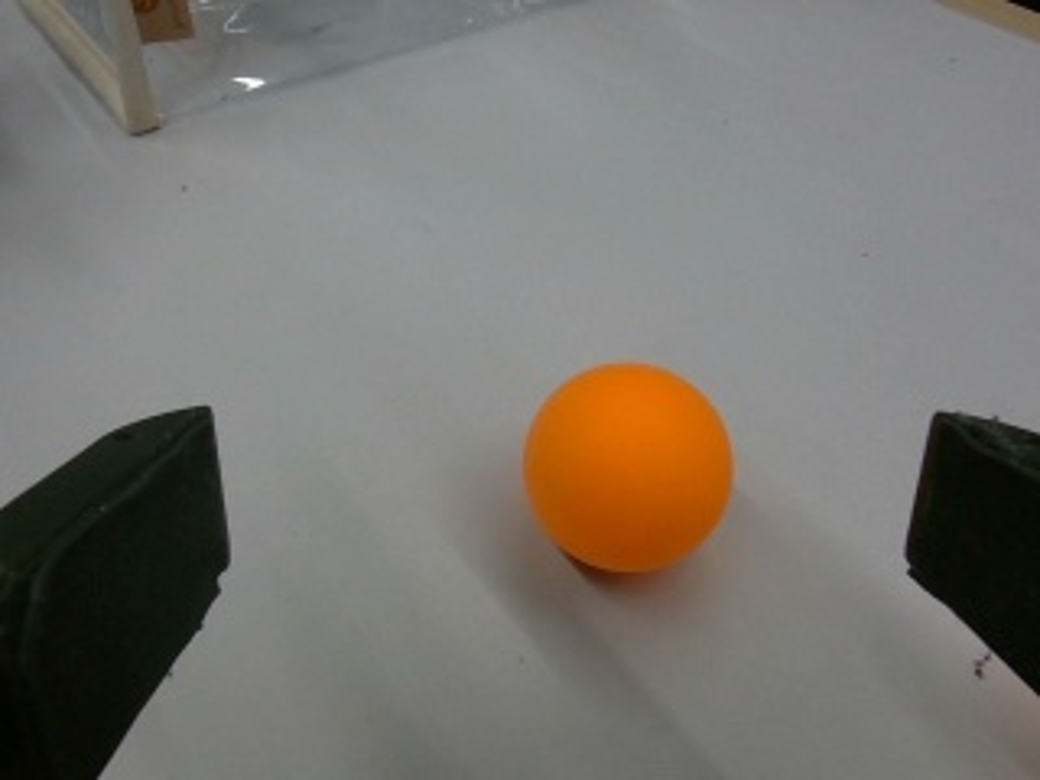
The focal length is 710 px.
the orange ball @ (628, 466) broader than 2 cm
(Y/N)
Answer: Y.
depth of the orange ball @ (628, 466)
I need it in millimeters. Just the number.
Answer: 121
